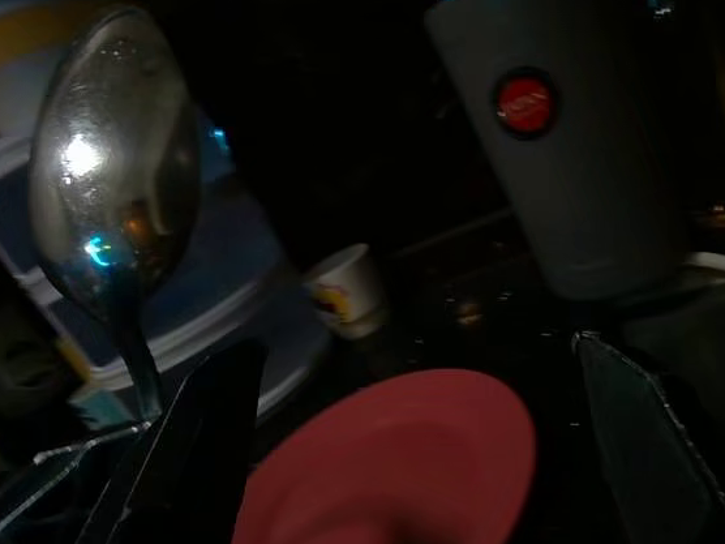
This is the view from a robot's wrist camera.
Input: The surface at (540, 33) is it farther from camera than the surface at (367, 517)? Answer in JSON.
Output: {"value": true}
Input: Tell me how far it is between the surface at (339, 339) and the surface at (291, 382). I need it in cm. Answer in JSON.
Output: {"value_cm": 8.5}
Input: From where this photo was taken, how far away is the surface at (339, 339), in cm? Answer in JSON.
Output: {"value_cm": 56.3}
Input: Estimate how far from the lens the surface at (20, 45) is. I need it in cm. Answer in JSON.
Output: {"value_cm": 41.8}
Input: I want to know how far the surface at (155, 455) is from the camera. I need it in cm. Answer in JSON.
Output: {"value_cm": 7.0}
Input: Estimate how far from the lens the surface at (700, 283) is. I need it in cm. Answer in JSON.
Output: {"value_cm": 36.7}
